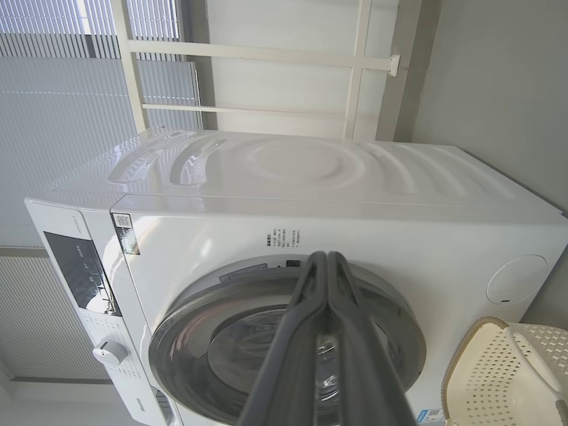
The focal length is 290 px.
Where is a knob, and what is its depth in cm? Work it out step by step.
Location: (110, 351)
Edge pixels: (99, 342), (120, 363)
Apparent size = √((120 − 99)² + (363 − 342)²) = 30 px
True size ≈ 4.8 cm
Depth = focal length × true size / apparent size = 290 × 4.8 / 30 = 46.4 cm
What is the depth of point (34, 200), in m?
0.345
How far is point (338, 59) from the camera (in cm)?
103.0
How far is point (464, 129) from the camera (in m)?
0.771
